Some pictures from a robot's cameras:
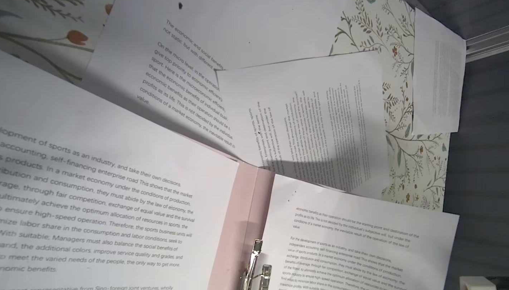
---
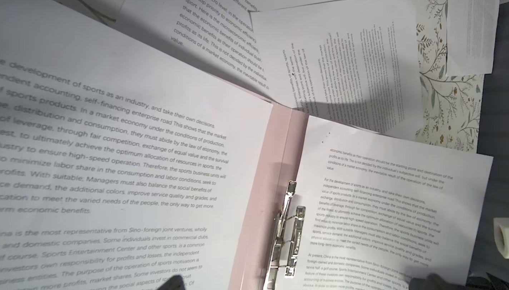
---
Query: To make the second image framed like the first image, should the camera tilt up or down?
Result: Up
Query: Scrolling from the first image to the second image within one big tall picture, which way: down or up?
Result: Down
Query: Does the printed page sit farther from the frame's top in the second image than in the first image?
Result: No
